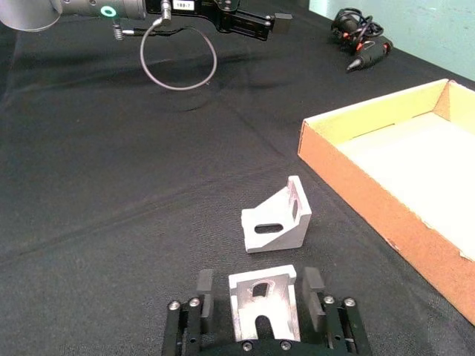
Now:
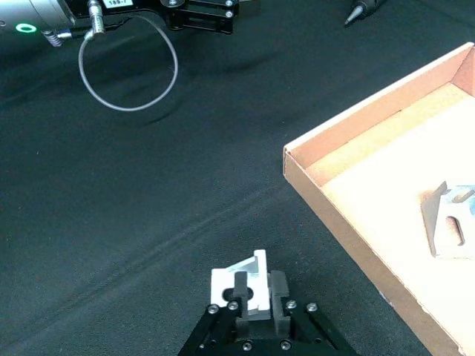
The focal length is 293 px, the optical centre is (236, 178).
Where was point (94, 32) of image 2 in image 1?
[163, 18]
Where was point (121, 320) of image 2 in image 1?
[142, 244]
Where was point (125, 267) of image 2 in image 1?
[151, 205]
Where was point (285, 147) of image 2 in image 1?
[304, 120]
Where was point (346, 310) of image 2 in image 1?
[358, 252]
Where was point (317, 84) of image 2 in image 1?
[325, 102]
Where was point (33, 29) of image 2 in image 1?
[113, 13]
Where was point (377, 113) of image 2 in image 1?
[376, 118]
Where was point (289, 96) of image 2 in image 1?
[302, 107]
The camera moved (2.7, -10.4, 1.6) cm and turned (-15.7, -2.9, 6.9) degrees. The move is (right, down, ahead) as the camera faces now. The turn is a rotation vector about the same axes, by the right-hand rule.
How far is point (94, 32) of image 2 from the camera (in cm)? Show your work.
Same point in image 1: (163, 18)
Lens distortion: small
Corrected for the turn = (163, 18) rotated by (15.7, 2.9, -6.9) degrees = (137, -92)
Shift in y = -92 - 32 = -124 px
Pixels from centre = -92 - 178 = -270 px
Depth = (focal length * move down - pixels from centre * move ahead) / shift = (293 * (-10.4) - (-270) * 1.6) / (-124) = (-3047.2 - (-432)) / (-124) = -2615.2 / (-124) = 21.1 cm
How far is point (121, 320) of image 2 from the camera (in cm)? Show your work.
Same point in image 1: (142, 244)
Lens distortion: small
Corrected for the turn = (142, 244) rotated by (15.7, 2.9, -6.9) degrees = (164, 172)
Shift in y = 172 - 320 = -148 px
Pixels from centre = 172 - 178 = -6 px
Depth = (focal length * move down - pixels from centre * move ahead) / shift = (293 * (-10.4) - (-6) * 1.6) / (-148) = (-3047.2 - (-9.6)) / (-148) = -3037.6 / (-148) = 20.5 cm
